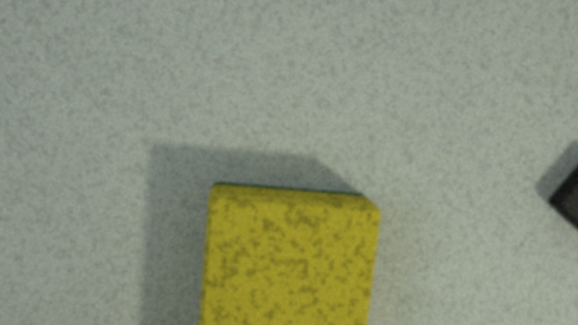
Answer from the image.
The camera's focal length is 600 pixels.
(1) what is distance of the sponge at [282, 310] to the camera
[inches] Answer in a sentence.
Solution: The sponge at [282, 310] appears at a camera distance of 9.6 in.
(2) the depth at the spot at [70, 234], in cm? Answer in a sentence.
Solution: The estimated depth of the spot at [70, 234] from the camera is 26.1 cm.
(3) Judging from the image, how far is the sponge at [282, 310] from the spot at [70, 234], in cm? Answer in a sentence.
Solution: Going straight from the sponge at [282, 310] to the spot at [70, 234] covers 10.0 cm.
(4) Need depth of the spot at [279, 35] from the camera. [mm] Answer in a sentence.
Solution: The spot at [279, 35] is at a depth of 258 mm.
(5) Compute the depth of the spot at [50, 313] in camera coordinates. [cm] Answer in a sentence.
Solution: Measured from the camera, the spot at [50, 313] is 26.5 cm away.
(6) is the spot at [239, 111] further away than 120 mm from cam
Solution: yes
